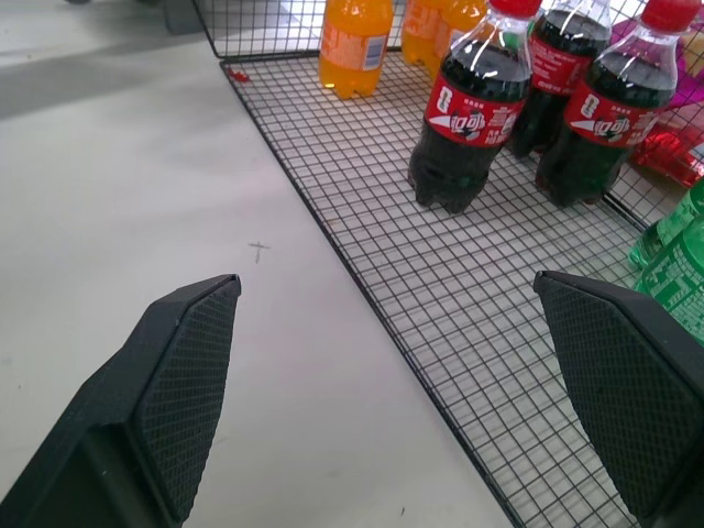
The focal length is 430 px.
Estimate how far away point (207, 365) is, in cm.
7.9
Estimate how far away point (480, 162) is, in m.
0.307
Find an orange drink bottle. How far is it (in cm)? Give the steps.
Location: (358, 24)
Endpoints: (321, 44), (386, 51)
Size in pixels = sqrt((386 - 321)^2 + (51 - 44)^2) = 65 px
True size: about 6.0 cm
Distance from the camera = focal length * true size / size in pixels = 430 * 6.0 / 65 = 39.7 cm
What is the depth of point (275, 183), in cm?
33.0
